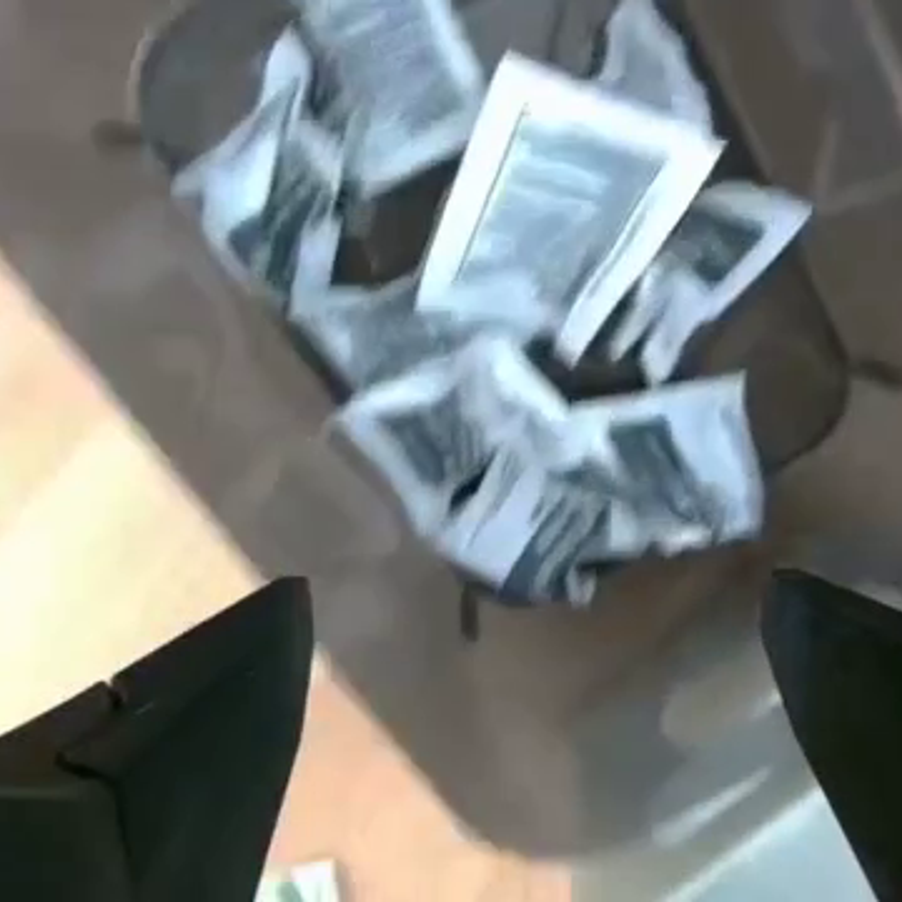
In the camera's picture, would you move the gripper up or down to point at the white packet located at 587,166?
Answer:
Up
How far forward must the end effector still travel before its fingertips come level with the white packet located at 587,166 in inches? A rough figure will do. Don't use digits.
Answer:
Three inches
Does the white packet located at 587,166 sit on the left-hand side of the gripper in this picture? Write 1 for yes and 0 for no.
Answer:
0
